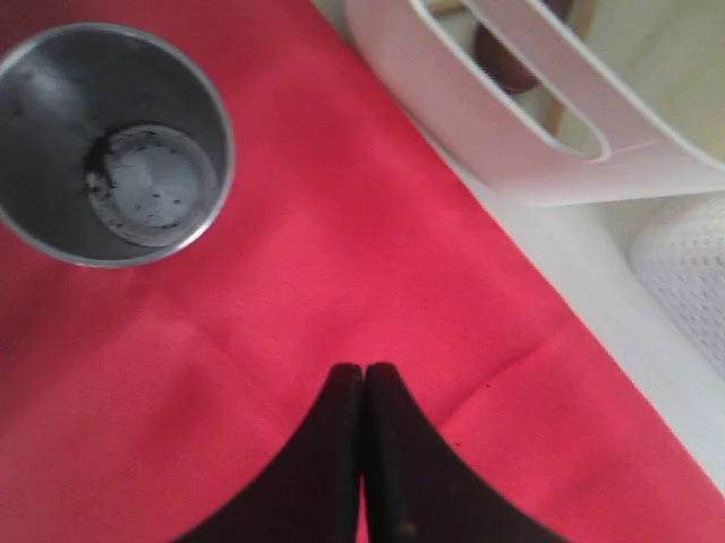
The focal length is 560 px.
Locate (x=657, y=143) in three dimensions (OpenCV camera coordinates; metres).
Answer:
(0.078, -0.028, 0.149)

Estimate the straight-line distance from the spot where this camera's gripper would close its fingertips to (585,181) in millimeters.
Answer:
128

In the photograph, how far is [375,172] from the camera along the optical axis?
0.874 feet

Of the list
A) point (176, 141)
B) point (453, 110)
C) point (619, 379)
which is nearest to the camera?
point (453, 110)

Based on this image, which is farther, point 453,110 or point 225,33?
point 225,33

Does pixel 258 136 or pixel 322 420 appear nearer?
pixel 322 420

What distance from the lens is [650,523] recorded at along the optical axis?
282mm

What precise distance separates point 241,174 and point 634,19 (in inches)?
8.66

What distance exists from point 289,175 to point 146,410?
0.403 feet

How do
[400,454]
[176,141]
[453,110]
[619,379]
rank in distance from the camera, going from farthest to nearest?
[619,379]
[176,141]
[453,110]
[400,454]

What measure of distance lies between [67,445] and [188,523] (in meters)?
0.063

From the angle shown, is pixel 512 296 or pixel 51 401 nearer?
pixel 51 401

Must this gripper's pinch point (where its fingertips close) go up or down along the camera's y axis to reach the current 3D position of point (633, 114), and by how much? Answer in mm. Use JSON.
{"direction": "up", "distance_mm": 68}

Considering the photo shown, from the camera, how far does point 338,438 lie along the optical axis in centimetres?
8.5

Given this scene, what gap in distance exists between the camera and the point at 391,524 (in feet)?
0.214

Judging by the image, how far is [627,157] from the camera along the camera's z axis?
0.546 feet

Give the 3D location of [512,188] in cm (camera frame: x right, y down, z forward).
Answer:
(7.0, -2.8, 25.7)

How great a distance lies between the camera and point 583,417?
27.9cm

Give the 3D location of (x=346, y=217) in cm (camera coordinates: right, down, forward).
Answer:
(-0.7, -1.5, 26.5)

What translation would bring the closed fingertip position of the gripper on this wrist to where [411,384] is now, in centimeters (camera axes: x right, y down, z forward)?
(2.3, 3.1, 14.8)

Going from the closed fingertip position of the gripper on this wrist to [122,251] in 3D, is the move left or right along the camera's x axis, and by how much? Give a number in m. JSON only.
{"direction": "left", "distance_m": 0.090}

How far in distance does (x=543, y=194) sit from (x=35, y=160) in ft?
0.659

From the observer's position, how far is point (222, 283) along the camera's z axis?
0.256m

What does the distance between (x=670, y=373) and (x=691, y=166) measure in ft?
0.604

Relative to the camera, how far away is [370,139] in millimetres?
266

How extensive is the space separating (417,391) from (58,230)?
168 mm

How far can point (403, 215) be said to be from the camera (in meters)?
0.268
